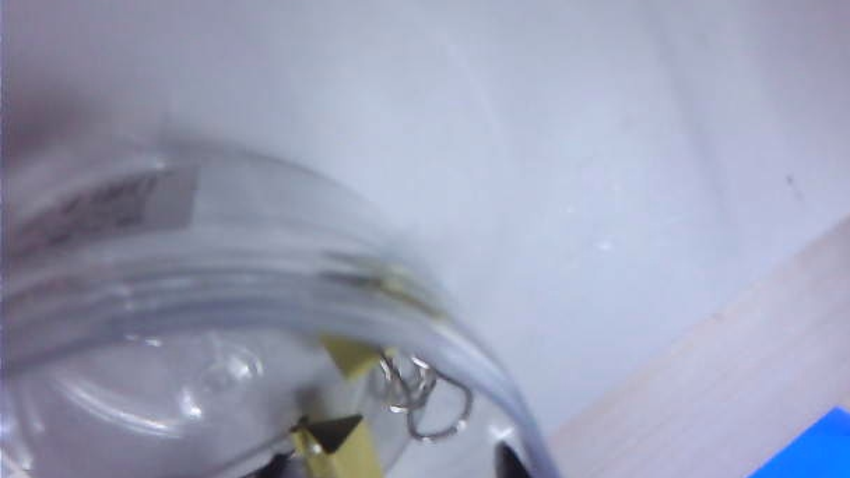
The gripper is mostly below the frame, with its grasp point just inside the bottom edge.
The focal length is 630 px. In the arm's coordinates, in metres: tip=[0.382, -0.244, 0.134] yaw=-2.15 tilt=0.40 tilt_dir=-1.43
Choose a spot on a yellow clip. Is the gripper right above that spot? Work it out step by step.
Yellow clip: at (337, 449)
Where the gripper would land: (358, 356)
Gap right in the picture ≈ -0.005 m
Gap up in the picture ≈ -0.016 m
Picture right, in the arm's axes = (cos(yaw), sin(yaw)) = (cos(-2.15), sin(-2.15)) = (-0.547, -0.837)
Picture up, in the arm's axes = (-sin(yaw), cos(yaw)) = (0.837, -0.547)
Move = gap right * picture right + gap up * picture up = -0.005 * (-0.547, -0.837) + (-0.016) * (0.837, -0.547) = (-0.011, 0.013) m
Target = tip + move = (0.382, -0.244) + (-0.011, 0.013) = (0.371, -0.231) m
Distance to move = sqrt((-0.011)^2 + 0.013^2) = 0.017 m
Lined up (within 0.02 m)? 0.017 < 0.02, so yes
